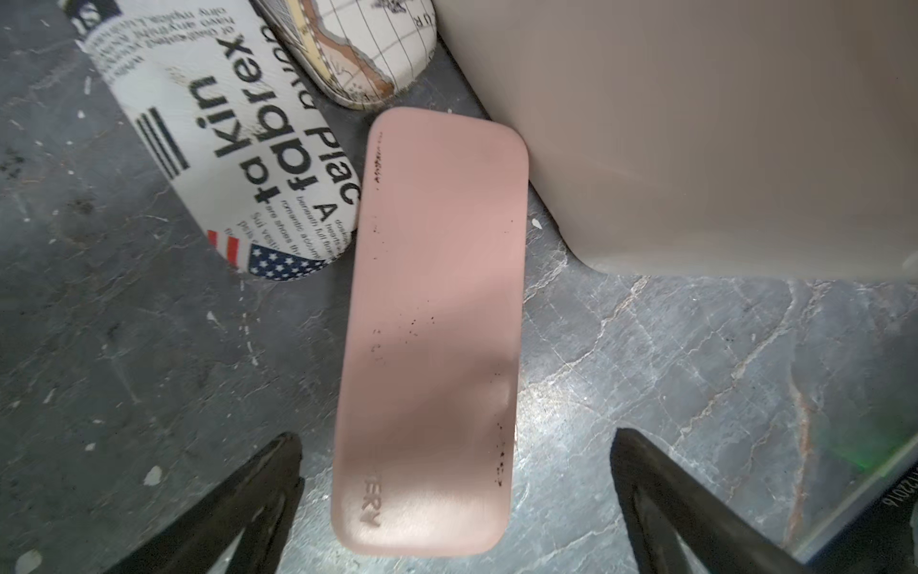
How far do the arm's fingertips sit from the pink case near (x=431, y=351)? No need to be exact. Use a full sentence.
Distance from the claw tips to the pink case is estimated at 4 cm.

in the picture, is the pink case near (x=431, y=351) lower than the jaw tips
No.

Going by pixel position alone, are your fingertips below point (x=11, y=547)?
No.

